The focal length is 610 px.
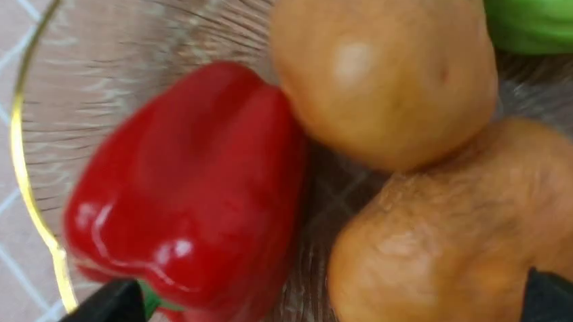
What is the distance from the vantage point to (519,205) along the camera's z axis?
0.514 ft

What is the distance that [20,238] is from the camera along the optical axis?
0.26m

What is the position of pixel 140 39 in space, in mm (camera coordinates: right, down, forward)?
(-56, -46, 235)

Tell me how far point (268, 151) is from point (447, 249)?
0.191ft

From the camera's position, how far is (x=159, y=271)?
0.16m

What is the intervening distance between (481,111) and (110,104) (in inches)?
5.59

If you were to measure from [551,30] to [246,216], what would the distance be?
10.3 cm

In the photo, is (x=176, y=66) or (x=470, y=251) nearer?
(x=470, y=251)

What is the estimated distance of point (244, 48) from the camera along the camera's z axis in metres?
0.23

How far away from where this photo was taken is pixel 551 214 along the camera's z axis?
15.7cm

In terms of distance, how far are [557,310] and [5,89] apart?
236mm

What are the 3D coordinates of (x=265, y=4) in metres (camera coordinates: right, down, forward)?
(-0.008, -0.060, 0.234)

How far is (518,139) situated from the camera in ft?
0.55

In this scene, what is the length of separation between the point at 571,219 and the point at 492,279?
0.084ft

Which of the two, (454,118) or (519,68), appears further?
(519,68)

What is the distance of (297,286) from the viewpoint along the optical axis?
225 mm

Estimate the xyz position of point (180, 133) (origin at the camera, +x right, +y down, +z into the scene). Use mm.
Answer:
(-31, -8, 179)

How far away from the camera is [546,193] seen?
15.8 centimetres

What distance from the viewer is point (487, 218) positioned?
156mm

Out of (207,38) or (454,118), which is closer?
(454,118)

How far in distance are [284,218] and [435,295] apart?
50 millimetres
